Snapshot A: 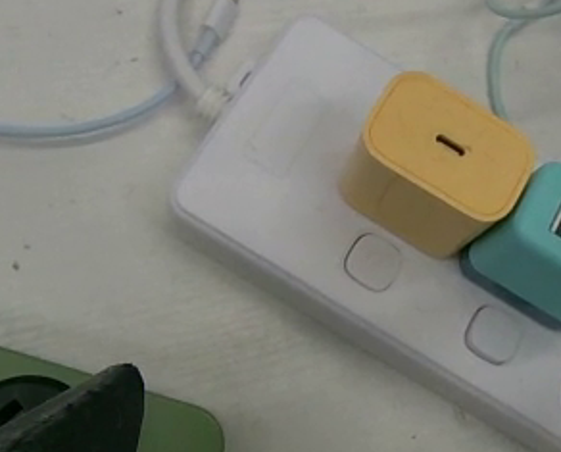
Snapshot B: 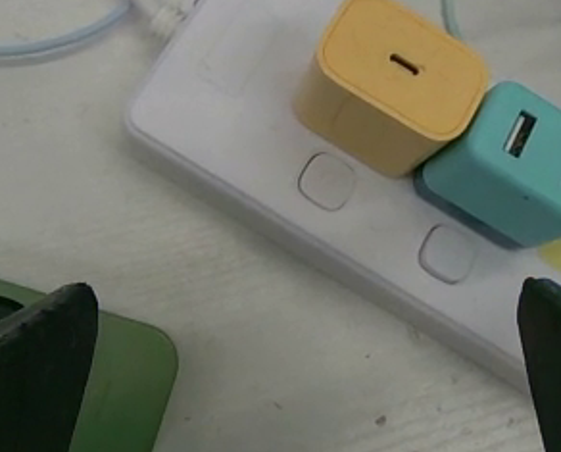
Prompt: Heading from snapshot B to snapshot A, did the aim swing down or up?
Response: Up.

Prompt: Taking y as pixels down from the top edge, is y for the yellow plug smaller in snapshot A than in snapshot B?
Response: No.

